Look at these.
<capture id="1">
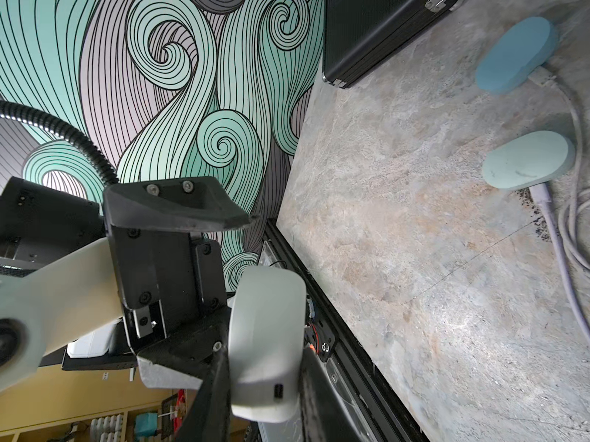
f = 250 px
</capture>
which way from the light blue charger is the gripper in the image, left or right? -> left
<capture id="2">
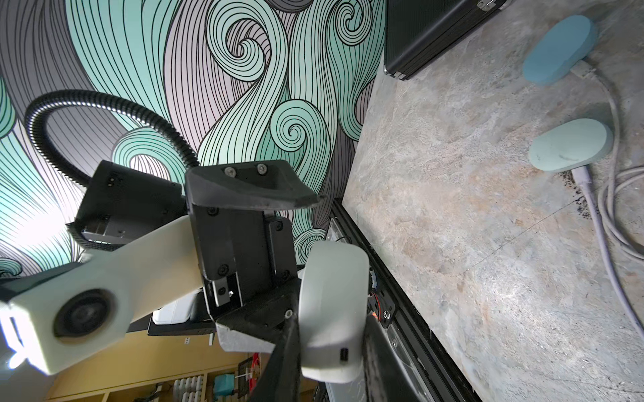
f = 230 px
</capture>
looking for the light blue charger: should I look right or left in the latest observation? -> right
